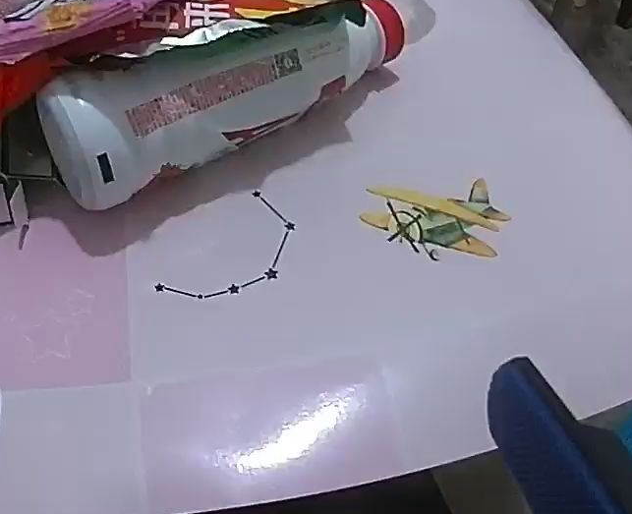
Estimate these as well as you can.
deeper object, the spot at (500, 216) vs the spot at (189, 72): the spot at (500, 216)
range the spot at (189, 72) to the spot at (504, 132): 17.4 cm
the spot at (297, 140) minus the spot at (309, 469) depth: 9.4 cm
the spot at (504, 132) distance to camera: 31.3 cm
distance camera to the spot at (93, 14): 20.2 cm
